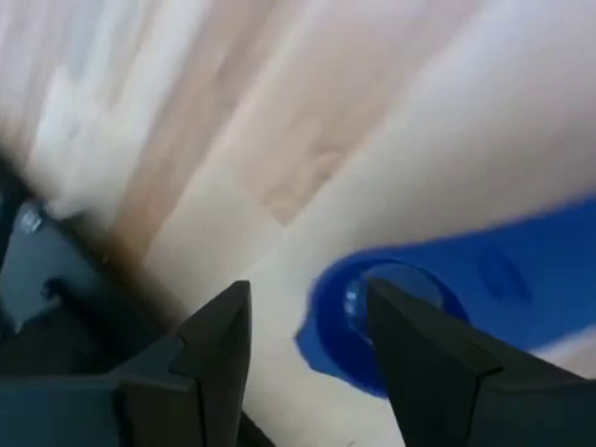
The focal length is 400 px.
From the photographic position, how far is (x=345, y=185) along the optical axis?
0.14m

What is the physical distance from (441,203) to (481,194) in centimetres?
1.2

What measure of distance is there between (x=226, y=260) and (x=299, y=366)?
0.06 meters

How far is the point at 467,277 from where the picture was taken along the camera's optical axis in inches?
5.26

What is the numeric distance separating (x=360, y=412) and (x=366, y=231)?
8.2 centimetres

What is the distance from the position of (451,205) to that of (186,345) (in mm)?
96

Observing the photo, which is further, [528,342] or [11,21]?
[11,21]

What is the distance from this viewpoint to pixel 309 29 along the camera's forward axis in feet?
0.42

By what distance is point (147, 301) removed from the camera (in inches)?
8.01

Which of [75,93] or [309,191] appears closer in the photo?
[309,191]

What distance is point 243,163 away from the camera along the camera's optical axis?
155 mm

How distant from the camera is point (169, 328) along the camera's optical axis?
0.669ft

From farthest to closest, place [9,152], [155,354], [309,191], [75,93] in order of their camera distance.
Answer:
[9,152] → [75,93] → [309,191] → [155,354]

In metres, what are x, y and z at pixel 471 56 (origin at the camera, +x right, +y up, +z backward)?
(0.048, 0.047, -0.115)

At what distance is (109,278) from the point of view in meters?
0.18

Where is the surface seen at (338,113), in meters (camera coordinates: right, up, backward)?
(0.013, 0.036, -0.135)

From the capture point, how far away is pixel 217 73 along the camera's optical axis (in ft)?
0.48

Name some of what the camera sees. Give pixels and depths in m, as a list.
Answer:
- blue cup handle (491, 292): 0.132 m
